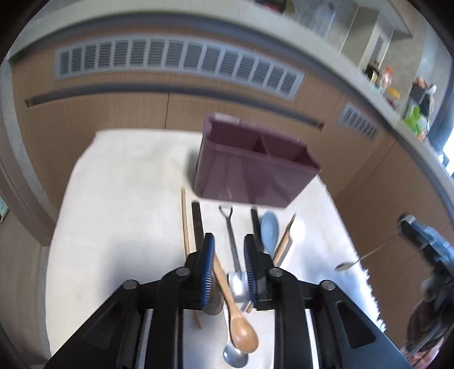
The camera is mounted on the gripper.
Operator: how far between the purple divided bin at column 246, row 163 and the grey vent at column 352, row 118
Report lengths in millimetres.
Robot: around 489 millimetres
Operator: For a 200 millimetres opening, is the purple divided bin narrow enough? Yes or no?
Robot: yes
